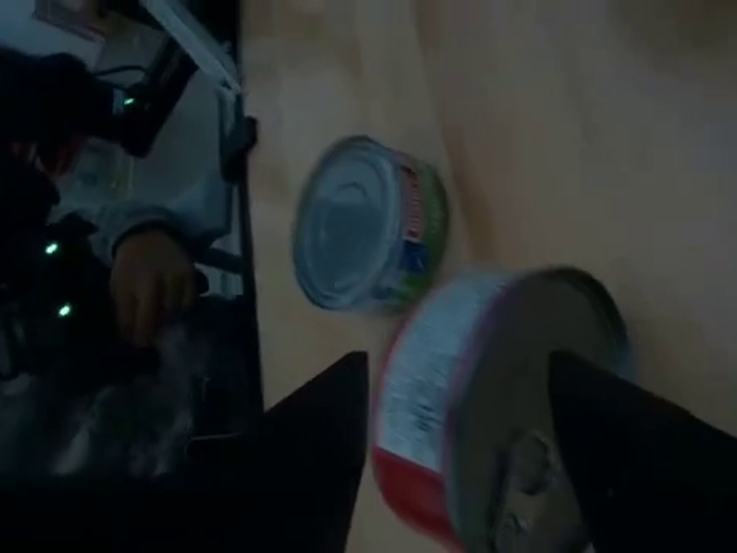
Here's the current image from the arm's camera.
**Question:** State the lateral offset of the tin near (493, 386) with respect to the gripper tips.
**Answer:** 0.8cm right

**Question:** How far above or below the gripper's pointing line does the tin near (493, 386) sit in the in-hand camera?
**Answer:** 0.7cm down

